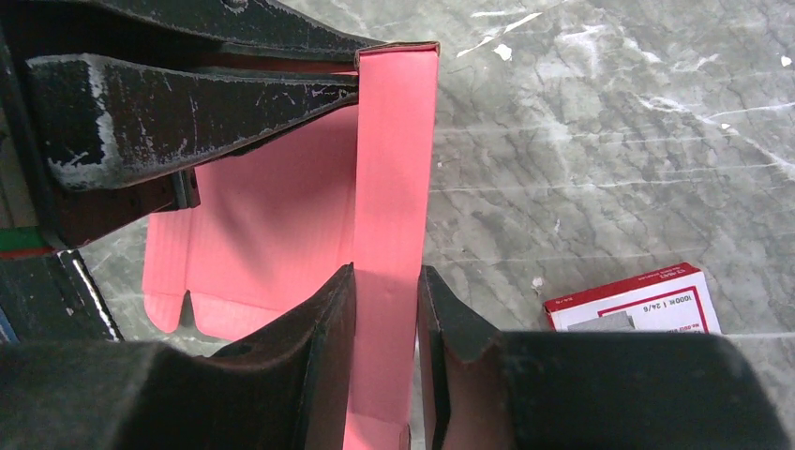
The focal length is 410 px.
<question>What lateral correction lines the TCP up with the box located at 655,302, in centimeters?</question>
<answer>11.7 cm right</answer>
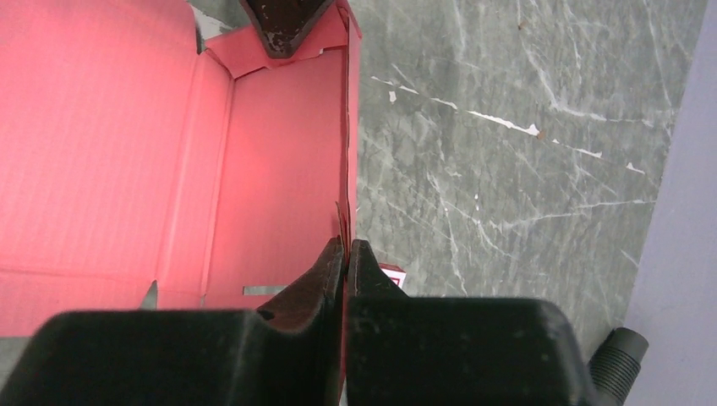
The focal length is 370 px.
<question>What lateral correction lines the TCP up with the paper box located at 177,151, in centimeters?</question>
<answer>8.9 cm left</answer>
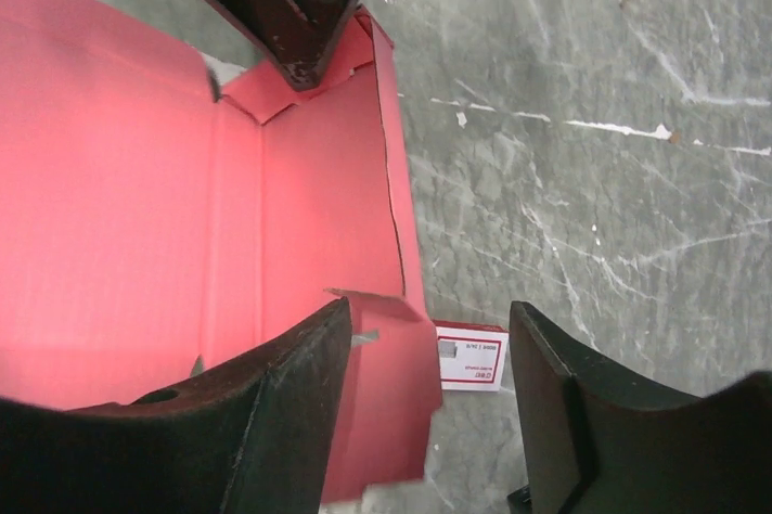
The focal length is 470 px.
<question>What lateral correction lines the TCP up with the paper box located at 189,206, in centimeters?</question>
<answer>9.7 cm left</answer>
